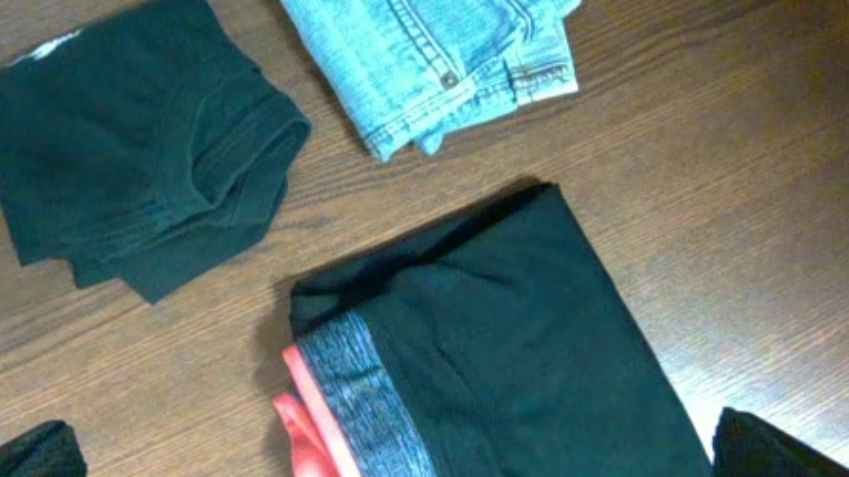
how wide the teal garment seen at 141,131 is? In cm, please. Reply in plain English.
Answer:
16.4 centimeters
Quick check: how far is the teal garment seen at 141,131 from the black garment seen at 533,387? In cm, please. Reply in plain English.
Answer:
Somewhere around 25.6 centimeters.
